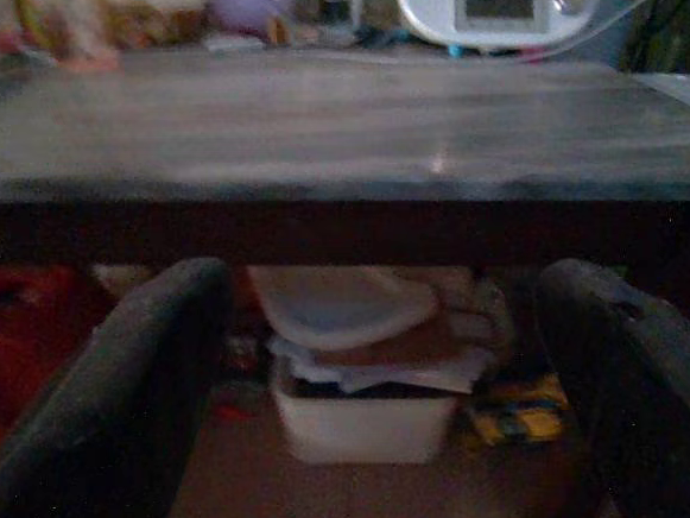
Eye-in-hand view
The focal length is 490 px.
How far is the spot at <550, 277> from me, looking through this camera? Report lengths in centimetres. Roughly is fine. Return JSON.
=> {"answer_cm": 10}
What's the camera's distance to the spot at <653, 510>? Report lengths in centimetres. Roughly is fine. Return JSON.
=> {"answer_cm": 7}
Is the distance from the camera to the spot at <360, 172> smaller than the distance from the camera to the spot at <659, 95>? Return JSON.
=> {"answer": true}
